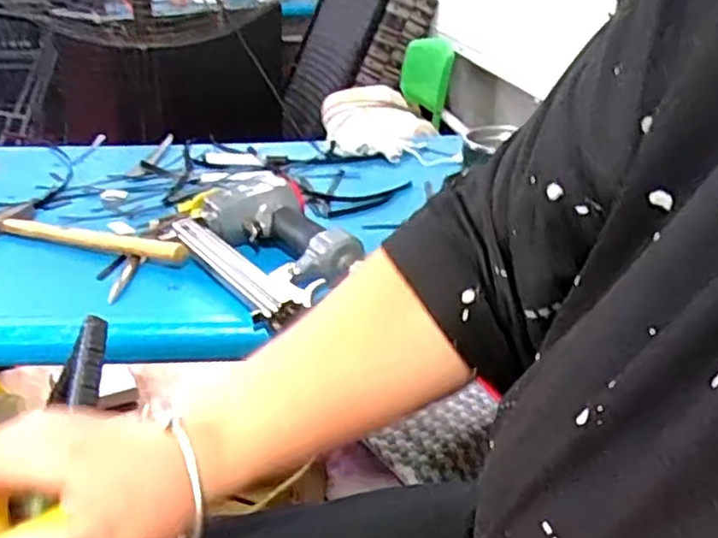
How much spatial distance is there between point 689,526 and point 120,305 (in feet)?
1.83

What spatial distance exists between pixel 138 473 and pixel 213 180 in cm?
74.4

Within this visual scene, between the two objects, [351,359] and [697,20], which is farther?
[351,359]

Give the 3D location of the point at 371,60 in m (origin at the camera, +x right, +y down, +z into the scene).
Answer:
(0.033, -0.713, 2.367)

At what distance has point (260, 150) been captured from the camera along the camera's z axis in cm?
107.2

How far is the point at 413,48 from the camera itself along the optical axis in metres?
2.06

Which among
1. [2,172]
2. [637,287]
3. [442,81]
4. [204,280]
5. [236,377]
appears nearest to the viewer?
[637,287]

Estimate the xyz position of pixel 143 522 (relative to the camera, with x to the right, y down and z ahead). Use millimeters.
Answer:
(-88, 104, 259)

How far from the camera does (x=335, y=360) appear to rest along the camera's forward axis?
34.1 cm

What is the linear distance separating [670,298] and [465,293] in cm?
15.7

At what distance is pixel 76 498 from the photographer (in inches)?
9.77

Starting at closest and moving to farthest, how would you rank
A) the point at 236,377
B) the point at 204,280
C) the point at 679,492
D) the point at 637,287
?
the point at 679,492, the point at 637,287, the point at 236,377, the point at 204,280

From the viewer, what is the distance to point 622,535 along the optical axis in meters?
0.18

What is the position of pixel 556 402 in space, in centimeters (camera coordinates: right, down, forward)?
(6.3, 4.4, 21.9)

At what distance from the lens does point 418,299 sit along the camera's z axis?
0.35 metres

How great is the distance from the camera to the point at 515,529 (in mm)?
213

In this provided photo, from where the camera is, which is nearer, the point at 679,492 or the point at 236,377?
the point at 679,492

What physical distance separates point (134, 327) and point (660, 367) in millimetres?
507

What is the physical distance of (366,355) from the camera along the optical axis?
1.128 ft

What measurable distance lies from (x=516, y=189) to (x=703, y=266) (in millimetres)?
131

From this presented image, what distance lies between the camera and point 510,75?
2.48 m

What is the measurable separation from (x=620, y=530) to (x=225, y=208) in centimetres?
61.9

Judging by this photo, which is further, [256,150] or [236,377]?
[256,150]
